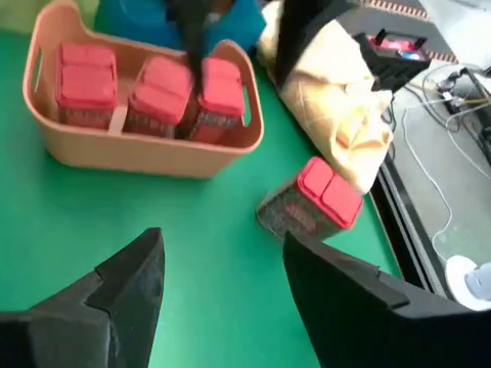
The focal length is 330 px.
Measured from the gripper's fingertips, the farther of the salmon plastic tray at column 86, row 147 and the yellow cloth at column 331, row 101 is the yellow cloth.
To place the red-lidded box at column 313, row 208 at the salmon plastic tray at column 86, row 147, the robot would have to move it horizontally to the left in the image.
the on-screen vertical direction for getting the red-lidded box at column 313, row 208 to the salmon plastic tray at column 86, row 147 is up
